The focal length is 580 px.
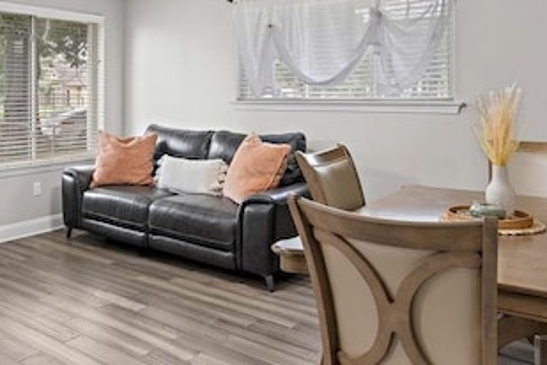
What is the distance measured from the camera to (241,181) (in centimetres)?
438

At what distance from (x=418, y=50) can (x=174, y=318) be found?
2498 millimetres

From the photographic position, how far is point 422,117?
4347mm

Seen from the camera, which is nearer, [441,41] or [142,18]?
[441,41]

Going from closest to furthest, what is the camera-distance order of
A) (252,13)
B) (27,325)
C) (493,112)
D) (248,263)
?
(493,112)
(27,325)
(248,263)
(252,13)

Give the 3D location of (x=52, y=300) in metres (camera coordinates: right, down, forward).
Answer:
(-1.41, 0.75, 3.58)

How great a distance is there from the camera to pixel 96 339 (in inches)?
122

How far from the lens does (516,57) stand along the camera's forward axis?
13.1 ft

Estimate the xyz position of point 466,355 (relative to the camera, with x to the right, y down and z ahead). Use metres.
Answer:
(0.44, 0.40, 1.53)

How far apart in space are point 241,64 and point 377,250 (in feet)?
12.4

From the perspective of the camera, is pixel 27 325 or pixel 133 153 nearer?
pixel 27 325

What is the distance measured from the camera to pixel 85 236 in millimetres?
5124

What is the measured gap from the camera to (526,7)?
393 cm

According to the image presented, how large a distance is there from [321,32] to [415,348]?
3443mm

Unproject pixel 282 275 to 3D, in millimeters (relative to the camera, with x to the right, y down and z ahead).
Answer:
(37, 640, 4204)

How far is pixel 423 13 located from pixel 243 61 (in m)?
1.55

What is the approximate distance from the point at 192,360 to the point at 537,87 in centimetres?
275

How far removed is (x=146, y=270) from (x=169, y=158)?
3.71 ft

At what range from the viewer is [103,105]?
5.80m

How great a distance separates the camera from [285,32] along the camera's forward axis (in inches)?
188

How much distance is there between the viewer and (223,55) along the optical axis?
5.20 meters

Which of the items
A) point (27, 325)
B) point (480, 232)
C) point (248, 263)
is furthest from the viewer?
point (248, 263)

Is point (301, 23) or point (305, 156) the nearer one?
point (305, 156)
